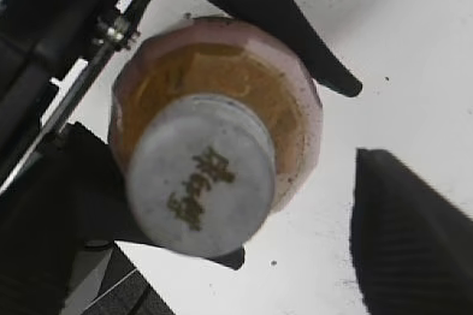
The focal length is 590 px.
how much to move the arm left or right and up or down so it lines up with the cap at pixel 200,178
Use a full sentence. For the TCP to aim directly at the cap at pixel 200,178, the required in-plane correction is 0 centimetres left and 1 centimetre up.
